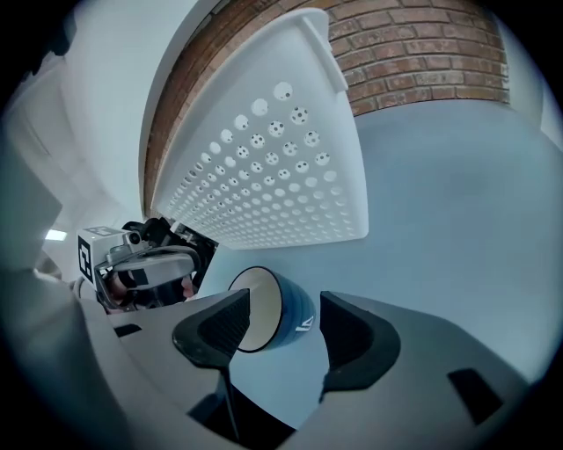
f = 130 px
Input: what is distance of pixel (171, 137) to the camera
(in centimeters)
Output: 64.7
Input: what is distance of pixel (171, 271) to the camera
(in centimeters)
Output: 11.2
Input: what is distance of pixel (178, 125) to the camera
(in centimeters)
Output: 56.8
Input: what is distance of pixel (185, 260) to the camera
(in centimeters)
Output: 12.0
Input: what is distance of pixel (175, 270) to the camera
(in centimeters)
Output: 11.4
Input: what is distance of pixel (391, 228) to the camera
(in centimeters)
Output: 17.1
